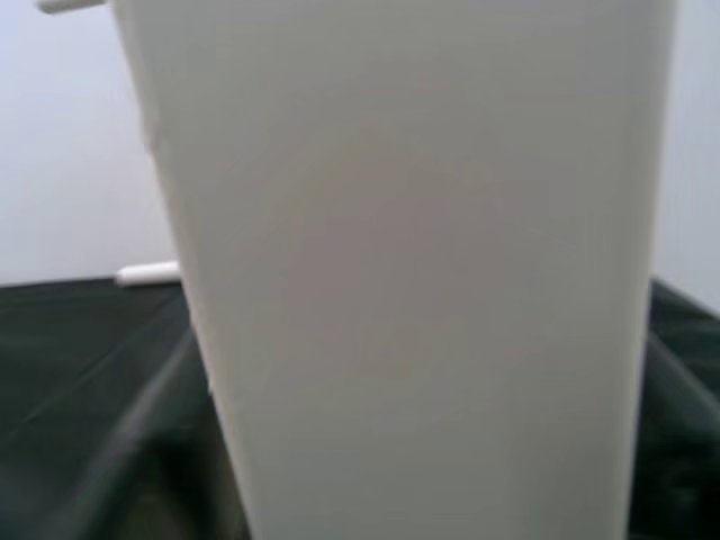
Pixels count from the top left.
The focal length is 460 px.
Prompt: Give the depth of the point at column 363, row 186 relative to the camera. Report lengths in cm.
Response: 5.6 cm.

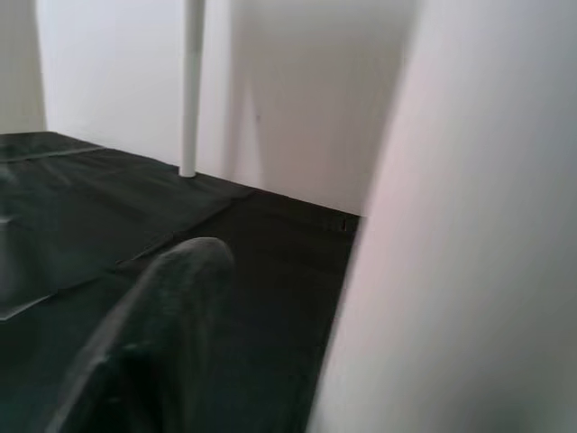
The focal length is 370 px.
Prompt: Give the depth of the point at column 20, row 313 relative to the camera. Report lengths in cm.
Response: 27.7 cm.

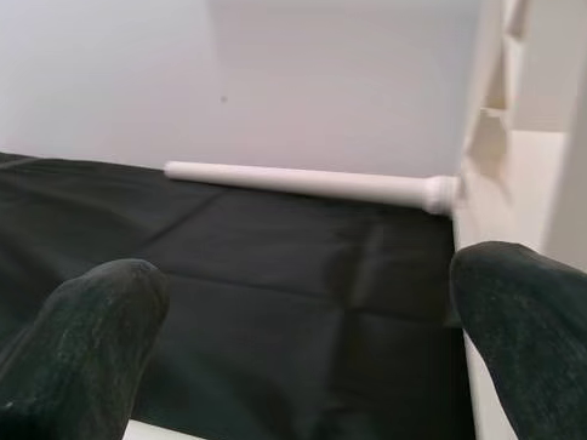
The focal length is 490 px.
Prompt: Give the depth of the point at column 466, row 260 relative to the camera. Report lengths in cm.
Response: 9.7 cm.

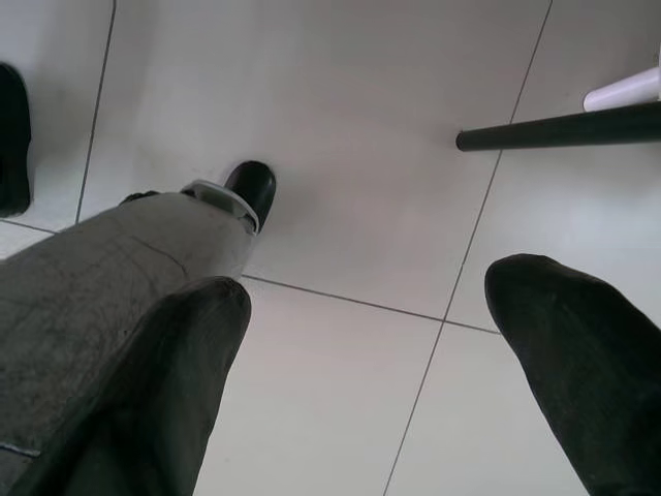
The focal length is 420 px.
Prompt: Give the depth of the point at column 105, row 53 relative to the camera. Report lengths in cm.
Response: 53.9 cm.

